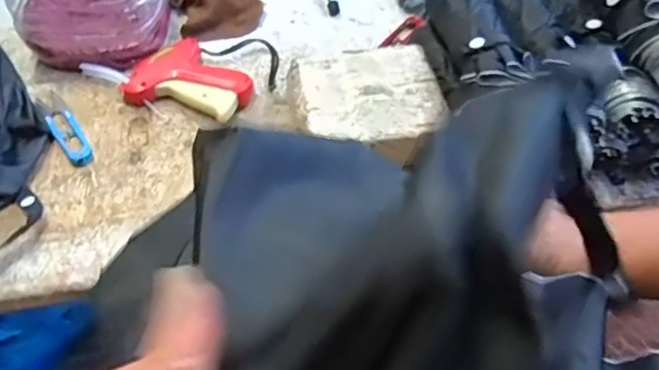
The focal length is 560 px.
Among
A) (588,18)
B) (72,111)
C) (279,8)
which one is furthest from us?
(279,8)

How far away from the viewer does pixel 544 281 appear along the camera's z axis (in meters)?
0.302

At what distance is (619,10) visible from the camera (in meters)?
0.483

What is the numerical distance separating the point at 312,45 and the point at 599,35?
0.293 m

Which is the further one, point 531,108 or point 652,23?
point 652,23

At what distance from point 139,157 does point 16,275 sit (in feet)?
0.492

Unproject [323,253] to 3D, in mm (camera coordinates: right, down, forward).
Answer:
(-3, 30, 239)

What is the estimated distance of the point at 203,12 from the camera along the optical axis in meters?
0.644

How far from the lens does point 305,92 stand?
52.4 cm

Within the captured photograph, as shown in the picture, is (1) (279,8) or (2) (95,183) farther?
(1) (279,8)

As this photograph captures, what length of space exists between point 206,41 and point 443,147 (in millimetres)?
509

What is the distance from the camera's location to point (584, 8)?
53.5 centimetres

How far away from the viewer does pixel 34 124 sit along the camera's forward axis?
52.2 cm

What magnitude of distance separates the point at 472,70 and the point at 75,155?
1.219 feet

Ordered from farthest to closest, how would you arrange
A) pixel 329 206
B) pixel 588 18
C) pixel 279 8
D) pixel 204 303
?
1. pixel 279 8
2. pixel 588 18
3. pixel 329 206
4. pixel 204 303

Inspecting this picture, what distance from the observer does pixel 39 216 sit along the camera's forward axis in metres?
0.475

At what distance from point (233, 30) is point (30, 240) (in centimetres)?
32.3

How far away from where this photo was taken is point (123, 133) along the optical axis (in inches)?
21.73

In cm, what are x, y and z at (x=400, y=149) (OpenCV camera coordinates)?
(6.1, -3.1, 49.2)

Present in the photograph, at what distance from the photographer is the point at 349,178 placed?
0.833 ft

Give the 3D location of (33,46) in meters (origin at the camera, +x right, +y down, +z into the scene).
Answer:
(-0.317, -0.148, 0.586)

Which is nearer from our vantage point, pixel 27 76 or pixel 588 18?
pixel 588 18

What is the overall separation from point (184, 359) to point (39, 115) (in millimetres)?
459
